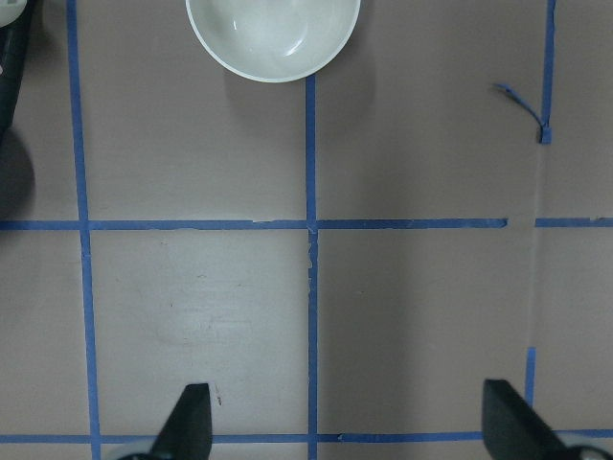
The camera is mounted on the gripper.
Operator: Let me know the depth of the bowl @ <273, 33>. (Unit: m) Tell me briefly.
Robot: The depth is 0.434 meters.
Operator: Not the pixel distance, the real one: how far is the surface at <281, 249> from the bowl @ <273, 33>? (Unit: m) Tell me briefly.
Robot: Estimated: 0.216 meters.
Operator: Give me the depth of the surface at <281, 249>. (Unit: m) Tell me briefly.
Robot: The surface at <281, 249> sits about 0.468 meters away.
